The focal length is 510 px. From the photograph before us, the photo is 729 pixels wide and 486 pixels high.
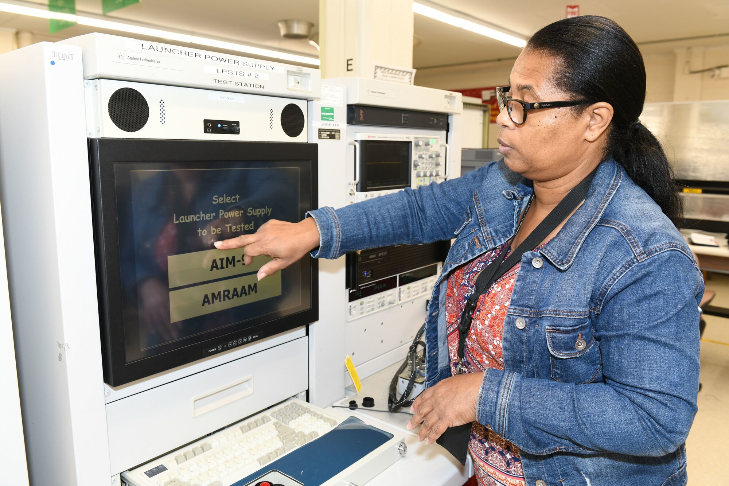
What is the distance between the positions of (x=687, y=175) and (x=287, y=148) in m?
4.92

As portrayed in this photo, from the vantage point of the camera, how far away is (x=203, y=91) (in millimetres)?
1101

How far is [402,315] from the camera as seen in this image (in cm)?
188

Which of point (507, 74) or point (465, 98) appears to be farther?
point (507, 74)

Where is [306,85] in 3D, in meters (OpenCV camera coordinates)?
(-0.15, -0.40, 1.29)

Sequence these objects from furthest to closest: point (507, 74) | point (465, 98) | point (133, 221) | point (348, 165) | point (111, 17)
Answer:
point (507, 74), point (111, 17), point (465, 98), point (348, 165), point (133, 221)

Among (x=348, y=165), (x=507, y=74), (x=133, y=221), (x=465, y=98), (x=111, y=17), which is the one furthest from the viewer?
(x=507, y=74)

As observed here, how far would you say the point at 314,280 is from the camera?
1.43 m

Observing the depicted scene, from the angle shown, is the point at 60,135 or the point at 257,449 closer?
the point at 60,135

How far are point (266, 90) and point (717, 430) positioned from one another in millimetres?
3488

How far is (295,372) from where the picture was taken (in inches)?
56.7

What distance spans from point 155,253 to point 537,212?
2.71 ft

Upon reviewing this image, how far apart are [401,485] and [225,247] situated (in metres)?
0.70

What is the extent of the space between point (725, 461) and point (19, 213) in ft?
11.5

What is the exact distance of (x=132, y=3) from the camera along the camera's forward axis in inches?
116

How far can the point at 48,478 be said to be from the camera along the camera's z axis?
111 centimetres

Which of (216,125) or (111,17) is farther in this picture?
(111,17)

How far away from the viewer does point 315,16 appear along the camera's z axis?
7477 mm

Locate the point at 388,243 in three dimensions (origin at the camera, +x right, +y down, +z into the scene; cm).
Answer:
(6, 0, 129)

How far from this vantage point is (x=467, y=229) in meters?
1.20

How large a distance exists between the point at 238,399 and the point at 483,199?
793 millimetres

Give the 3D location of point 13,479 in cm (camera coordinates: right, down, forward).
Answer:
(-65, 44, 94)

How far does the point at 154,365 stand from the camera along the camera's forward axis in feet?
3.52
